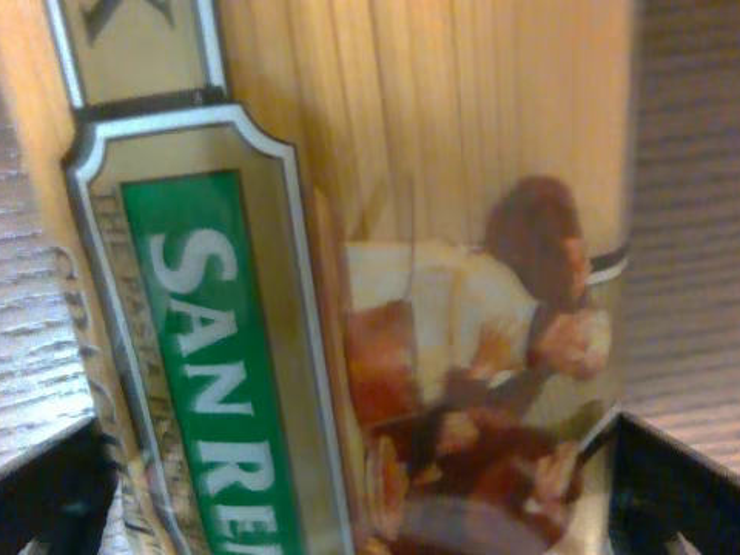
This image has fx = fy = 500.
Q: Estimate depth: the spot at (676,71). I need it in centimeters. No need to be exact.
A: Seen from the camera, the spot at (676,71) lies at a depth of 9 centimeters.
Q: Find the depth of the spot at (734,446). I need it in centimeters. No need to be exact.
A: The estimated depth of the spot at (734,446) from the camera is 11 centimeters.
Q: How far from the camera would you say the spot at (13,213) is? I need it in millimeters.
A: Looking through the camera, the spot at (13,213) is about 85 millimeters away.
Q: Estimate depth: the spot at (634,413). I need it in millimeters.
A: The camera is separated from the spot at (634,413) by 106 millimeters.
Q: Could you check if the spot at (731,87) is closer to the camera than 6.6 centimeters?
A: no
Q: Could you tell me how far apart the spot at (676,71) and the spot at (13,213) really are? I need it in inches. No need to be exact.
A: Straight-line distance, the spot at (676,71) to the spot at (13,213): 5 inches.
